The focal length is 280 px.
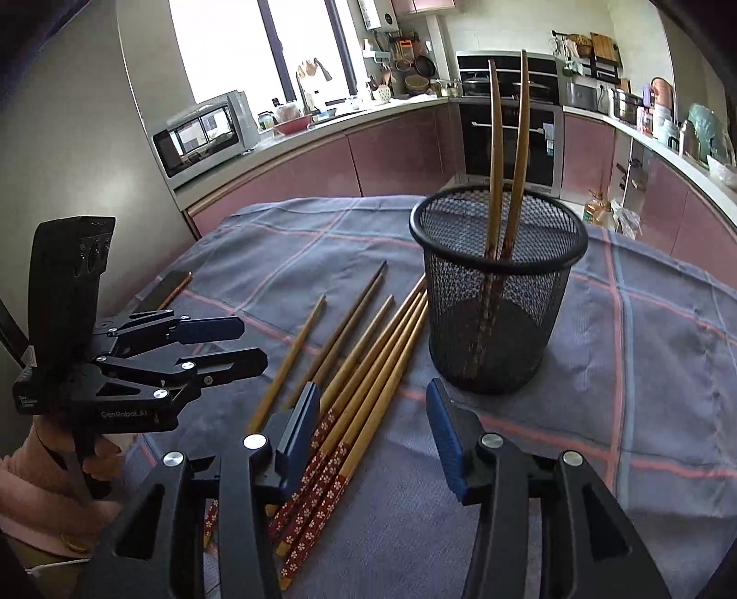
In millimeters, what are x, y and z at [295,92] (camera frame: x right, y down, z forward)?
(-474, -1441, 1328)

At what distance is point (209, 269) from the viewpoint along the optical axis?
0.35 m

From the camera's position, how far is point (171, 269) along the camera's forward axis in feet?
1.25

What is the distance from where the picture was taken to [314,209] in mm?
411

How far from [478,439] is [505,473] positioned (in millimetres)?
17

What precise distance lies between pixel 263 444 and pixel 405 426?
9.8cm

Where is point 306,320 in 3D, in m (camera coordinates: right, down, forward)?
(-0.054, 0.002, 0.234)

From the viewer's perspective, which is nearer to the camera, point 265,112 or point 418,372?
point 418,372

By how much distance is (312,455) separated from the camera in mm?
149

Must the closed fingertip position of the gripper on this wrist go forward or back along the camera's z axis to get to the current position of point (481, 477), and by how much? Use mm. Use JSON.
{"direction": "back", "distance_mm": 65}

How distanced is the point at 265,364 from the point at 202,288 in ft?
0.77

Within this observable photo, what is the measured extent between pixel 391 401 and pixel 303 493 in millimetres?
77

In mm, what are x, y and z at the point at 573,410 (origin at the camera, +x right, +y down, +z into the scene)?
(120, 54, 129)

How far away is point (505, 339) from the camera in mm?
126

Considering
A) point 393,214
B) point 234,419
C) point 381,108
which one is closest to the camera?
point 234,419

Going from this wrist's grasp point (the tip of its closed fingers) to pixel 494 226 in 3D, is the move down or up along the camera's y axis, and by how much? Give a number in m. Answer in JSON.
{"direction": "up", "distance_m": 0.088}

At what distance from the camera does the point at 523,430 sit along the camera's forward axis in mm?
132

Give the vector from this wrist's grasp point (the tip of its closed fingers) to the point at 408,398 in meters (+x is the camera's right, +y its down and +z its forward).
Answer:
(0.022, 0.012, 0.038)

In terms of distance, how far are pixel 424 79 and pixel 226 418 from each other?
113.21 inches

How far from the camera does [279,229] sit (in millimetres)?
387

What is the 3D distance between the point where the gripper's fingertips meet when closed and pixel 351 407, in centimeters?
4.3

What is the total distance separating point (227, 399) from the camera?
19.2cm

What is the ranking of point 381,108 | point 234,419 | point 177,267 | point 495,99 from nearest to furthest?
1. point 495,99
2. point 234,419
3. point 177,267
4. point 381,108

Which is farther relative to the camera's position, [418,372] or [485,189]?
[418,372]

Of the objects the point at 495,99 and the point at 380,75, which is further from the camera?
the point at 380,75

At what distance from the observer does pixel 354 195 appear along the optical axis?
1125 millimetres

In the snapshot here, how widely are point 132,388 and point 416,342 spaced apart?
0.18 metres
